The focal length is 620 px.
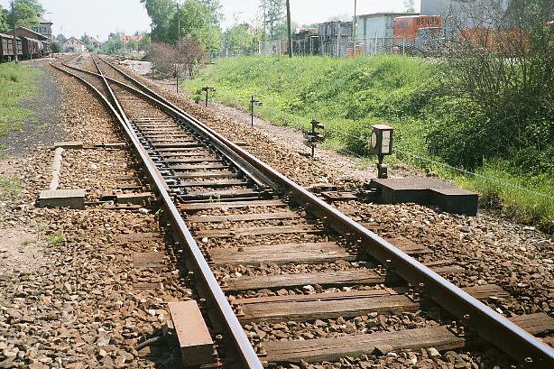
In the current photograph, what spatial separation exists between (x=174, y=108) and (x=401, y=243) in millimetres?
13450

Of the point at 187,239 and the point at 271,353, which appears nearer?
the point at 271,353

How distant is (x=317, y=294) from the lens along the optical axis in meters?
4.65

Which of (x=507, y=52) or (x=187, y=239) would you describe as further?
(x=507, y=52)

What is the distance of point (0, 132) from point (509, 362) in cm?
1306

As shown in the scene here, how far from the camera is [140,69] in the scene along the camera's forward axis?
2114 inches

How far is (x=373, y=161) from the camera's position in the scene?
441 inches

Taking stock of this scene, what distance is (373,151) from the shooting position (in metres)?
9.11

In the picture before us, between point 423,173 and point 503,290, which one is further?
point 423,173

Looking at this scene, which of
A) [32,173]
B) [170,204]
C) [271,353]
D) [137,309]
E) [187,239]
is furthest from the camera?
[32,173]

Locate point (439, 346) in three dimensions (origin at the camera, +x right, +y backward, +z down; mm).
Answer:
(1029, -3889, 1026)

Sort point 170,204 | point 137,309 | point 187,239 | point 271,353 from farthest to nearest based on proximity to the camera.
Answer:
point 170,204 → point 187,239 → point 137,309 → point 271,353

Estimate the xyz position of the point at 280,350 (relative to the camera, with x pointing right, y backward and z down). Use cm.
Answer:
(2, -377, 102)

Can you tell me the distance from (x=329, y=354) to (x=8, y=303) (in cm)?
241

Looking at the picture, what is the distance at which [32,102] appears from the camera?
21.5 meters

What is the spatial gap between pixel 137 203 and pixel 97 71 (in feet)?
121

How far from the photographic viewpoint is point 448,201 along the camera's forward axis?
24.1 feet

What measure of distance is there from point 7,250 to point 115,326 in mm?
2131

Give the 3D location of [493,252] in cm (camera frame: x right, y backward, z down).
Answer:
(206, -587, 64)

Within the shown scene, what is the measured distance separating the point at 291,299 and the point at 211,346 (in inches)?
42.2

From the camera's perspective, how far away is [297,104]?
21.5 metres

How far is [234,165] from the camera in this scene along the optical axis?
9.85 meters

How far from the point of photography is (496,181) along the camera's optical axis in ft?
27.4
